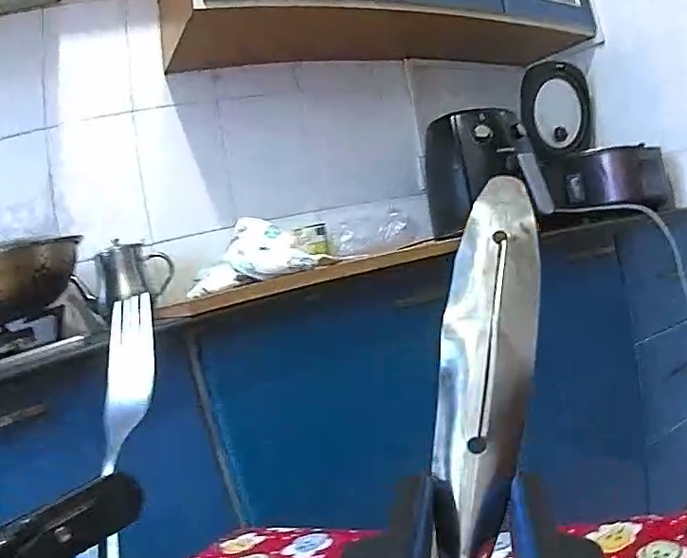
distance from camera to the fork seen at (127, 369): 0.23 m.
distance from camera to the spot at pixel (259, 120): 1.31 m.
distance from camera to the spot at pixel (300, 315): 0.78 m.
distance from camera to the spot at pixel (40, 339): 0.87 m.
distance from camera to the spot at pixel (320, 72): 1.39 m.
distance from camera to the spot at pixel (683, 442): 1.19 m.
